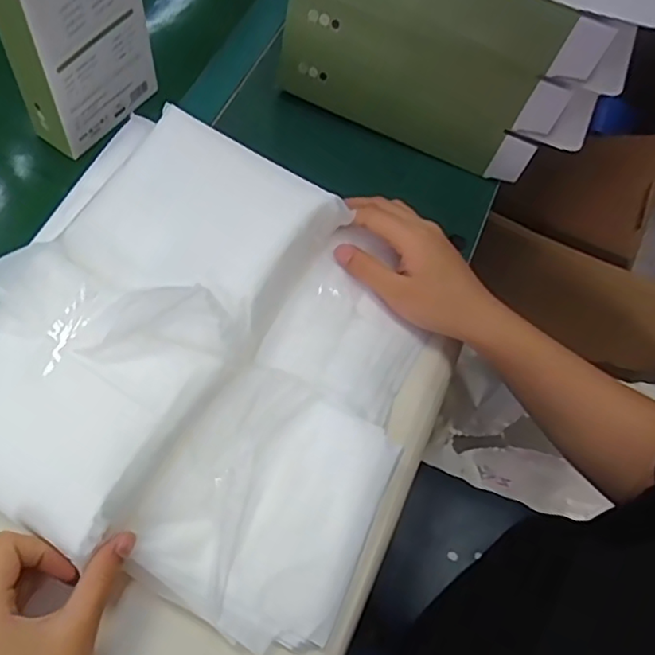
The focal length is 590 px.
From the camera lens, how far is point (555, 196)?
897mm

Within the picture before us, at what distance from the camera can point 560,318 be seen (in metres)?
1.013

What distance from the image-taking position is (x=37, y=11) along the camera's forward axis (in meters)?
0.393

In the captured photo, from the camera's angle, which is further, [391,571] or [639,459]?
[391,571]

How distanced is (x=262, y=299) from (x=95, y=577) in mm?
188

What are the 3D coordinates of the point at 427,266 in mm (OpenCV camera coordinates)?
(67, -41, 421)

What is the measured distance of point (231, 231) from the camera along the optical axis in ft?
1.273

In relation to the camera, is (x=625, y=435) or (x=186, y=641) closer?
(x=186, y=641)

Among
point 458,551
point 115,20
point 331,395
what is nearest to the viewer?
point 331,395

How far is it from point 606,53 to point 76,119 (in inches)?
15.65

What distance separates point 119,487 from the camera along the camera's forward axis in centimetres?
30.8

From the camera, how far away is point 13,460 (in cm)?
30.6

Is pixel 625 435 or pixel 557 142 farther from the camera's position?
pixel 557 142

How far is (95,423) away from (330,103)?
0.360 metres

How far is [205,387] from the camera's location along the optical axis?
34.1 centimetres

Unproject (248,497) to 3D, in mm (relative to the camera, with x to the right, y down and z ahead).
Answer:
(-48, 102, 346)

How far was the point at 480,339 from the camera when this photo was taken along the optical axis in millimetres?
430

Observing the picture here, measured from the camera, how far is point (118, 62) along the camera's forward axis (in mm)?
489

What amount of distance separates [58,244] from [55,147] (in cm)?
18.2

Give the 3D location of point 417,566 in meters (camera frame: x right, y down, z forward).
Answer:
(0.079, 0.215, 0.534)

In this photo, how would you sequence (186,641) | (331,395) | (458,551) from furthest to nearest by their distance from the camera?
(458,551), (331,395), (186,641)

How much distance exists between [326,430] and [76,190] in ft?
0.852

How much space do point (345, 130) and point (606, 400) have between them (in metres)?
0.312
